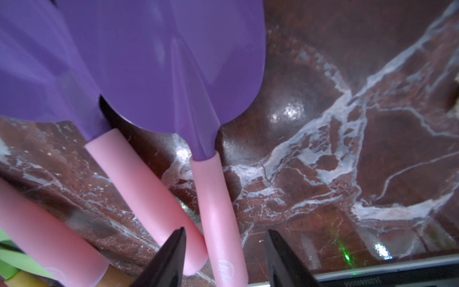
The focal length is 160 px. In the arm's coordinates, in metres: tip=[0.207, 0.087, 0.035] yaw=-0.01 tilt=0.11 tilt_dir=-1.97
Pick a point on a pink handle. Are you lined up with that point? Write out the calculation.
Pink handle: at (215, 199)
Going straight down, the gripper lands at: (225, 226)
Offset right in the image ≈ -0.006 m
Offset up in the image ≈ 0.018 m
Image right, in the arm's axes = (cos(yaw), sin(yaw)) = (cos(-0.01), sin(-0.01)) = (1.000, -0.010)
Image up, in the arm's axes = (-sin(yaw), cos(yaw)) = (0.010, 1.000)
Move = offset right * image right + offset up * image up = -0.006 * (1.000, -0.010) + 0.018 * (0.010, 1.000) = (-0.006, 0.018) m
New position = tip + move = (0.207, 0.087) + (-0.006, 0.018) = (0.201, 0.105) m
Length of the move = sqrt((-0.006)^2 + 0.018^2) = 0.019 m
Lined up (within 0.02 m)? 0.019 < 0.02, so yes
